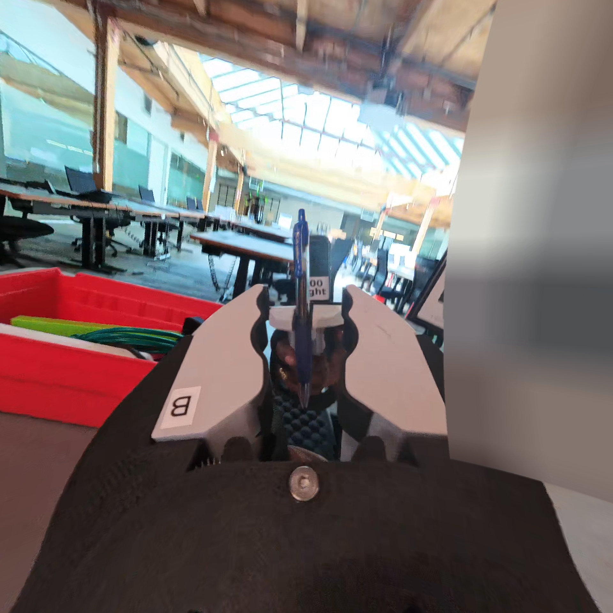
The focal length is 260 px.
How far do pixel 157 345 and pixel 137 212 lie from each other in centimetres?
320.5

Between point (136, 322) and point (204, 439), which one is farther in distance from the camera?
point (136, 322)

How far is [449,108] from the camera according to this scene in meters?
3.69

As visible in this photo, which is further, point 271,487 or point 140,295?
point 140,295

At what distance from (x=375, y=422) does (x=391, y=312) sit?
5.0 centimetres

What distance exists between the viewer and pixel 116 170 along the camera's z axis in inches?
189.65

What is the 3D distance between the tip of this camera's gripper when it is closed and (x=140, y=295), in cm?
40.7

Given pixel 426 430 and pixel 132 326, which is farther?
pixel 132 326

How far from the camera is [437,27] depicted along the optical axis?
2848mm

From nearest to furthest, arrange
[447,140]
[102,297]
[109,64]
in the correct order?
[102,297], [109,64], [447,140]

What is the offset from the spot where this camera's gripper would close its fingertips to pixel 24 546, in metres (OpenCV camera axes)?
(-0.199, 0.179, 0.038)

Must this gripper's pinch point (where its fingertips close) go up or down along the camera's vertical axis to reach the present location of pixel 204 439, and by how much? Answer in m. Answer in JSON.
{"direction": "down", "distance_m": 0.041}

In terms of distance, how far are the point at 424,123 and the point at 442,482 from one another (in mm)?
4970

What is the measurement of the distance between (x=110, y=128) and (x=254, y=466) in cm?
524.2

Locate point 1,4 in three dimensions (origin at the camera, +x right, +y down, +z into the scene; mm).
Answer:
(-3866, -3817, 3256)

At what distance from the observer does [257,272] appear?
112.22 inches

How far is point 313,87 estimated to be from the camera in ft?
11.80

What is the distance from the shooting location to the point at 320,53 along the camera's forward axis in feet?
11.37

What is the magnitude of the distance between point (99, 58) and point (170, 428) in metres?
5.35

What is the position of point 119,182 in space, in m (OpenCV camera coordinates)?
(-3.542, -2.340, 4.865)

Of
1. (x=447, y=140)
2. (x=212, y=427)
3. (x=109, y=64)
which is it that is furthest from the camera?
(x=447, y=140)

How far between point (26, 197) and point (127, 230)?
276.4 centimetres

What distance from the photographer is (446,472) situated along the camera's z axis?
0.179ft

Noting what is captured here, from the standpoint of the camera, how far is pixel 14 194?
161.0 centimetres

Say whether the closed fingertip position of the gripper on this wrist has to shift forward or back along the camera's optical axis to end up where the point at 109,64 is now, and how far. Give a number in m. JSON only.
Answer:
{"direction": "forward", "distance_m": 3.266}

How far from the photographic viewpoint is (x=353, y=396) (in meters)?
0.07

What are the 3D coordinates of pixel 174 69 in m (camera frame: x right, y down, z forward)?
(-2.295, -4.125, 4.481)
